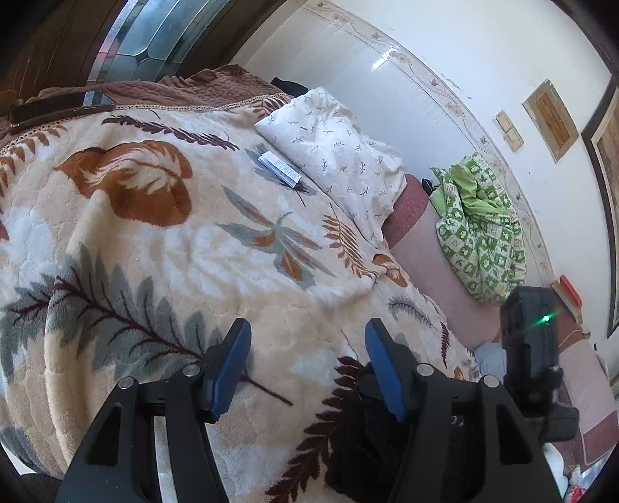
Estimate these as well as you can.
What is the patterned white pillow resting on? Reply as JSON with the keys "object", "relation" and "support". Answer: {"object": "patterned white pillow", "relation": "on", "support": "leaf-print blanket"}
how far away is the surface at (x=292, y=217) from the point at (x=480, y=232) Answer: Approximately 602 mm
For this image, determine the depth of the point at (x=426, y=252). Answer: Approximately 638 mm
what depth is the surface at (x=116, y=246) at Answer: Approximately 119 mm
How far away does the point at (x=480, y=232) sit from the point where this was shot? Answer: Approximately 586 mm
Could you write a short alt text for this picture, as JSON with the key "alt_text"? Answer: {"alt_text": "Tilted view past black and blue gripper fingers of a cream blanket with a leaf print, with a pillow and bundled green and white fabric near a white wall."}
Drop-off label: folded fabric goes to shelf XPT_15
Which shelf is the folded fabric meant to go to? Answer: Shelf XPT_15
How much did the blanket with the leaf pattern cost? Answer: The photo doesn't show what the blanket cost, so I can't tell.
